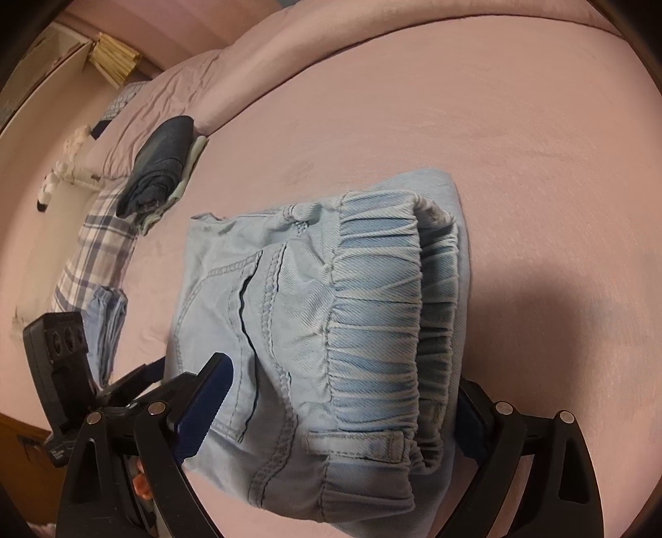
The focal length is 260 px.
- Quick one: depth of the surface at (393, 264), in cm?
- 7.6cm
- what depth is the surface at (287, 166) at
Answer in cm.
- 21.6cm
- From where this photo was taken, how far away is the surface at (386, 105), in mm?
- 174mm
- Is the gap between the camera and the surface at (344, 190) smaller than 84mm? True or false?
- False
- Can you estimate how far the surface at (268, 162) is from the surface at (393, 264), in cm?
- 22.0cm
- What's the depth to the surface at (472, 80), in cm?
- 13.3cm
